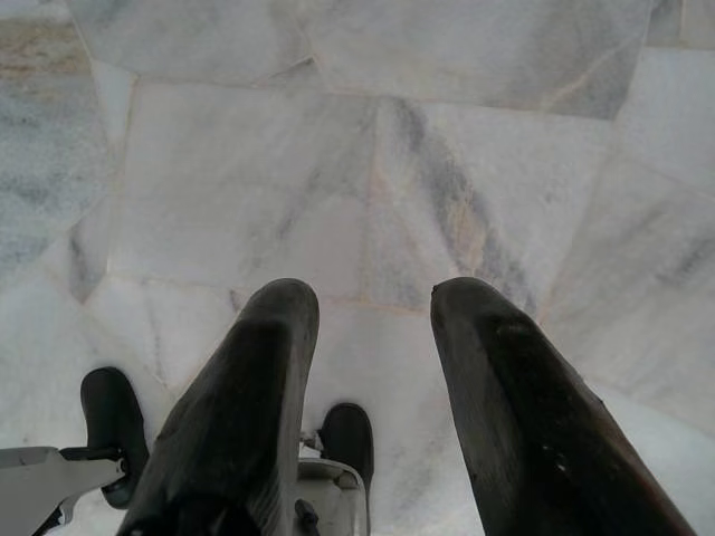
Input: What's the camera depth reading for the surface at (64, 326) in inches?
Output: 25.8 inches.
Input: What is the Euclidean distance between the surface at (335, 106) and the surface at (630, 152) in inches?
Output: 17.5 inches.
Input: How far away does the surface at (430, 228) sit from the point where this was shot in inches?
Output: 25.8 inches.
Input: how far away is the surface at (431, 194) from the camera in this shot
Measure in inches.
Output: 26.0 inches.
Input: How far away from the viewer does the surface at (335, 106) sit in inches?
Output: 26.9 inches.
